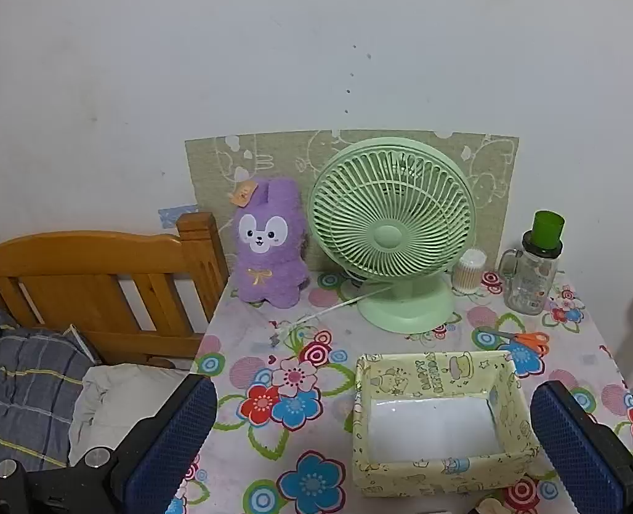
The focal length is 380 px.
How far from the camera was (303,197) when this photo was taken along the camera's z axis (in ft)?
2.286

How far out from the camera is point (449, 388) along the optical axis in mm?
470

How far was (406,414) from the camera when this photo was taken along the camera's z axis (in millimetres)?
476

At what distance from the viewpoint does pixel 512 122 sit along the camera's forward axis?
0.572m

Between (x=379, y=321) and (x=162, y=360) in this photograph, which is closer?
(x=379, y=321)

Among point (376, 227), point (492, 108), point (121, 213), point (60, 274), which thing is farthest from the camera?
point (60, 274)

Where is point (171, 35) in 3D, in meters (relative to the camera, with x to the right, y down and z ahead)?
(-0.266, -0.382, 0.545)

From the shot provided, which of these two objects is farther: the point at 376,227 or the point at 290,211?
the point at 290,211

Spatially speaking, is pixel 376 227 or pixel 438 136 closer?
pixel 376 227

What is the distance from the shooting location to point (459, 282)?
27.04 inches

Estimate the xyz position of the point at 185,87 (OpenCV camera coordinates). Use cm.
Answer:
(-24.1, -29.9, 60.0)

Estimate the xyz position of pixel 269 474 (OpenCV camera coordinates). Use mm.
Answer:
(-70, 280, 431)

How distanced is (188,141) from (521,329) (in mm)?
697

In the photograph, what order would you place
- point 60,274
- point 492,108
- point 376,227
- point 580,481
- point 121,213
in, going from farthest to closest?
point 60,274 > point 121,213 > point 492,108 > point 376,227 > point 580,481

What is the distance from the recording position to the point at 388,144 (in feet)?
1.379

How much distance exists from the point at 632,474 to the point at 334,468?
44.5cm

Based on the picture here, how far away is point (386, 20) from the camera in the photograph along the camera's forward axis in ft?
1.664

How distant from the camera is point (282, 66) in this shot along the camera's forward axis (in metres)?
0.571

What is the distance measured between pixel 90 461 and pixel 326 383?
50.7 centimetres

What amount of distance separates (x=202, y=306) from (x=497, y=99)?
2.396 feet

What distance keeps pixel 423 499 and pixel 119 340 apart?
88.8 centimetres

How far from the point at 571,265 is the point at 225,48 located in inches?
32.98

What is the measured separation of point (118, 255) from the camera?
2.543ft
